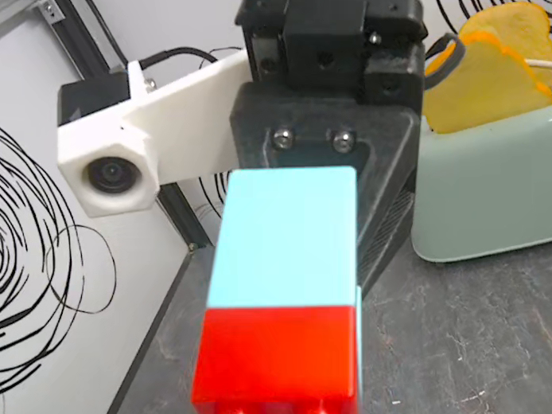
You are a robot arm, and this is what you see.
the light blue block at (284, 263) distance from viewpoint ... 11.4 cm
true width of the light blue block at (284, 263) ... 3.1 cm
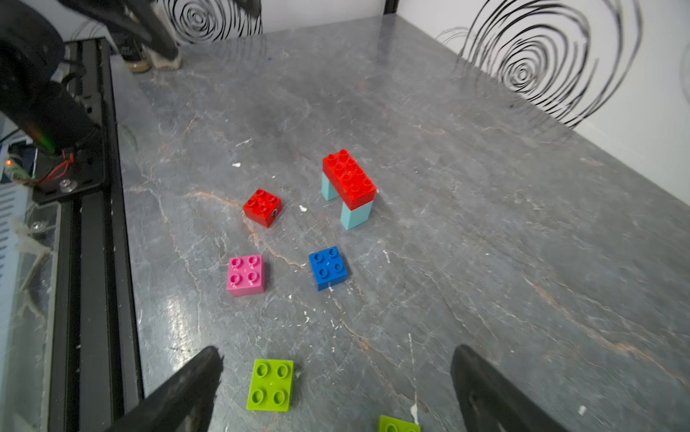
the small blue brick at (327, 263) distance from viewpoint ... 24.8 cm
true width of the pink brick at (245, 270) ... 3.3 cm
